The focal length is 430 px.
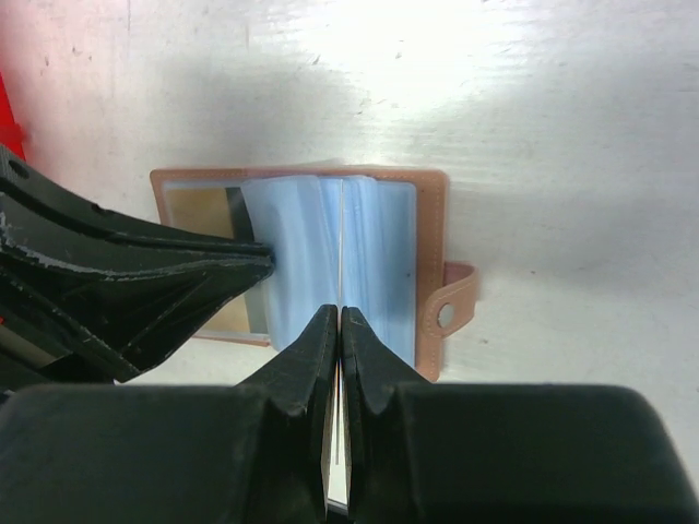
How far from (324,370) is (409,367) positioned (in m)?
0.018

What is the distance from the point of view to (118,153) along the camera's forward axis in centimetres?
24.4

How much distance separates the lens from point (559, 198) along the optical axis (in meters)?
0.169

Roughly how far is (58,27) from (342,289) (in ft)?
0.680

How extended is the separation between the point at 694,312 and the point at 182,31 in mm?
252

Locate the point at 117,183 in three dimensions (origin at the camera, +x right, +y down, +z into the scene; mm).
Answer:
(-136, -45, 253)

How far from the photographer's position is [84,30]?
222 millimetres

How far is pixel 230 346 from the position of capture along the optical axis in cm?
26.6

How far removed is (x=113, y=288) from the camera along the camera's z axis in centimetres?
16.6

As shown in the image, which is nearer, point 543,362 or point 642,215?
point 642,215

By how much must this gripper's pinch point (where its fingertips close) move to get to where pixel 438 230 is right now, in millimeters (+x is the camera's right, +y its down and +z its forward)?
(43, -32, 39)

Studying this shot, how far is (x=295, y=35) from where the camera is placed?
18.4 cm

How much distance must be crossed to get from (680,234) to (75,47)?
29.8 centimetres

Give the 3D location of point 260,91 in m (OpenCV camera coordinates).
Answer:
(-0.040, -0.079, 0.199)

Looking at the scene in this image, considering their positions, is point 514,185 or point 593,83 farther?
point 514,185

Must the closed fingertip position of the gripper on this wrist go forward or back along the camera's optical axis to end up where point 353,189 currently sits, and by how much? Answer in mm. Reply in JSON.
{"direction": "forward", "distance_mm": 45}

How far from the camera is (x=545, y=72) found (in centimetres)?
15.5

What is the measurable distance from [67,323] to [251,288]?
96 mm

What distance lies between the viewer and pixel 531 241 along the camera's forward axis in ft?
0.587

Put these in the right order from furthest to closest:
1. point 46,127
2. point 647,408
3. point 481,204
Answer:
1. point 46,127
2. point 481,204
3. point 647,408

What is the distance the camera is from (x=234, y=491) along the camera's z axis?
0.102 feet

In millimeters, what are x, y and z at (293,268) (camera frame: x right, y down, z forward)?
(-27, 4, 218)

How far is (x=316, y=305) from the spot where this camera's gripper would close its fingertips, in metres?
0.072

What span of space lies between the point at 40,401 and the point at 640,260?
0.631ft

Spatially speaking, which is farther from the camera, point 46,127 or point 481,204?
point 46,127

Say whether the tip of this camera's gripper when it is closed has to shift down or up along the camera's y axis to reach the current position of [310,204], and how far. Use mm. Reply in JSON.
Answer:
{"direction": "up", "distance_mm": 45}

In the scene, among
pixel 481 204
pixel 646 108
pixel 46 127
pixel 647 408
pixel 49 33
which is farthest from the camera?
pixel 46 127
